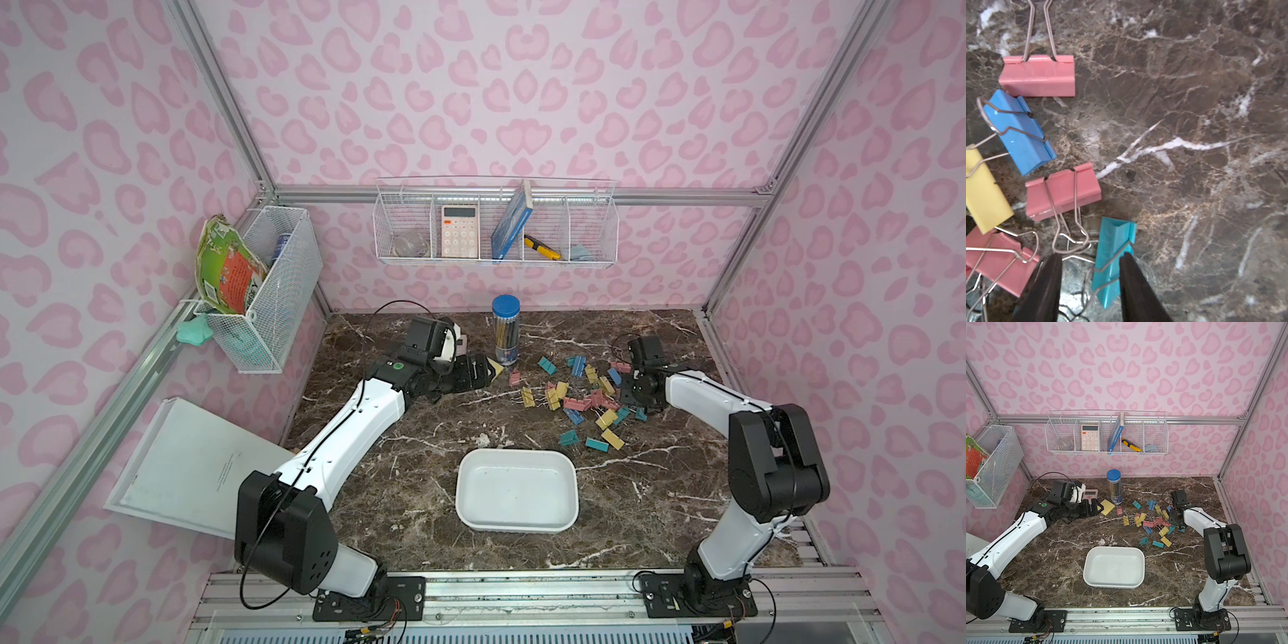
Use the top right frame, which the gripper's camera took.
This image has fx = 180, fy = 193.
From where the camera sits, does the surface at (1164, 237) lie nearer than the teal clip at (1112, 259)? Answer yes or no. No
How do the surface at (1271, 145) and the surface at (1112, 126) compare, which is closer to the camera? The surface at (1112, 126)
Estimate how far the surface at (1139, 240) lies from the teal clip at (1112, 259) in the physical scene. 32 millimetres
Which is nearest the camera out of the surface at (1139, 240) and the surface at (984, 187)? The surface at (984, 187)
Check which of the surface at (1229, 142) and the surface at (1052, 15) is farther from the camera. The surface at (1229, 142)
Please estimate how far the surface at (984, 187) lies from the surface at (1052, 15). 132 millimetres
